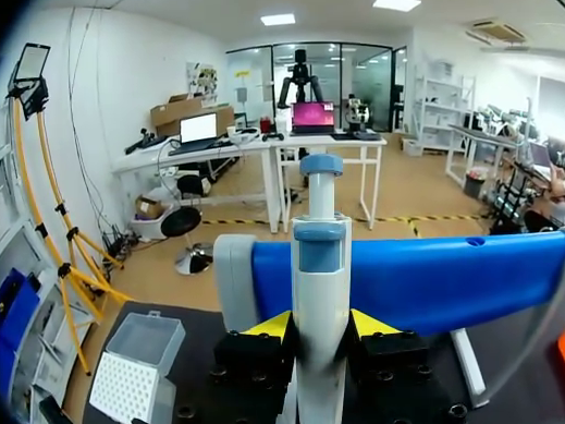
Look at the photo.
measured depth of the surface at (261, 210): 227 cm
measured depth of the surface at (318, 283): 8 cm
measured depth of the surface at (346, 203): 222 cm
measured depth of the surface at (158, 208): 192 cm
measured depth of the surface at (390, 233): 174 cm
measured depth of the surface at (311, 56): 446 cm
